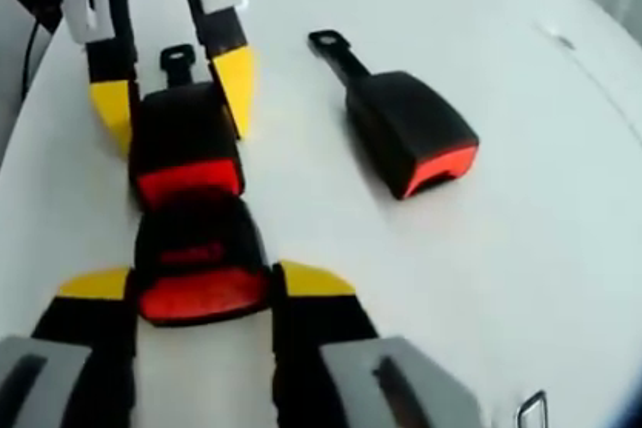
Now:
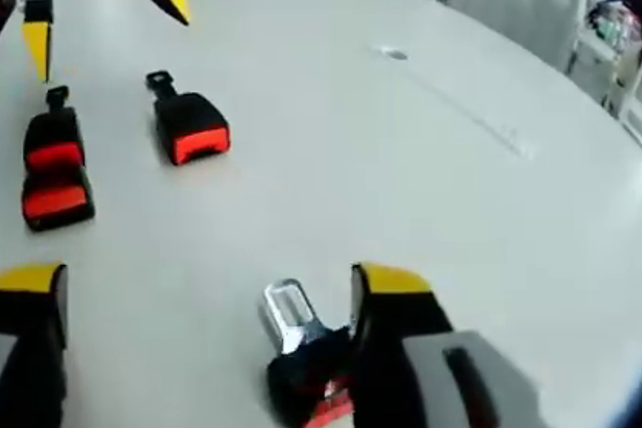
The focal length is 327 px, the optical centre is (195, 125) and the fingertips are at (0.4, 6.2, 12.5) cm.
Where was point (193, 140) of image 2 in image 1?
[434, 165]
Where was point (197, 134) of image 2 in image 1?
[442, 156]
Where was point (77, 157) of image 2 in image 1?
[232, 183]
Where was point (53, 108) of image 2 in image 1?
[173, 82]
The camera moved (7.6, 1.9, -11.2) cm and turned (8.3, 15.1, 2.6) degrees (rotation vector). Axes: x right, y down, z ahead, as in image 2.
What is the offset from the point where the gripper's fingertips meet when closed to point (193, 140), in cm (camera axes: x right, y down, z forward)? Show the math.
Same point in image 1: (434, 165)
Lens distortion: too large to triangulate
Estimated depth ≈ 24.7 cm
Right of the camera = (x - centre x) · depth / focal length = (193 - 195) · 24.7 / 327 = -0.2 cm
Down from the camera = (y - centre y) · depth / focal length = (140 - 125) · 24.7 / 327 = 1.1 cm
Offset = (right, down, depth) - fingertips = (-0.2, 1.1, 24.7) - (0.4, 6.2, 12.5) = (-0.6, -5.1, 12.2) cm
Would closing now pinch that exact spot? no
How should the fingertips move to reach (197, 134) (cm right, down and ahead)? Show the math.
Same point in image 1: (442, 156)
Lens distortion: too large to triangulate
Estimated depth ≈ 24.6 cm
Right of the camera = (x - centre x) · depth / focal length = (197 - 195) · 24.6 / 327 = 0.2 cm
Down from the camera = (y - centre y) · depth / focal length = (134 - 125) · 24.6 / 327 = 0.7 cm
Offset = (right, down, depth) - fingertips = (0.2, 0.7, 24.6) - (0.4, 6.2, 12.5) = (-0.2, -5.5, 12.1) cm
Would closing now pinch that exact spot? no
